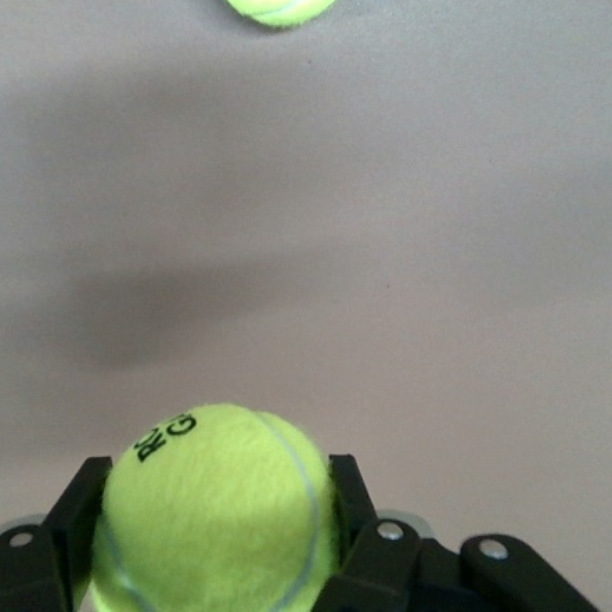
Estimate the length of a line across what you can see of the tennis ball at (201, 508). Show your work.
Physical size ≈ 5.4 cm
Endpoints: (101, 508), (334, 508)
Apparent size = 334 − 101 = 233 px
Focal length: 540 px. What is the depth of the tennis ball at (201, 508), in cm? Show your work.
Depth = focal length × physical size / apparent size = 540 × 5.4 / 233 = 12.5 cm
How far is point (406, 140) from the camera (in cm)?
28.9
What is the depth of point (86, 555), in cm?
12.8
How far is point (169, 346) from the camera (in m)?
0.349
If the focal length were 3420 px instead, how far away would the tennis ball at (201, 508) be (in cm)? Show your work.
Depth = focal length × physical size / apparent size = 3420 × 5.4 / 233 = 79.3 cm
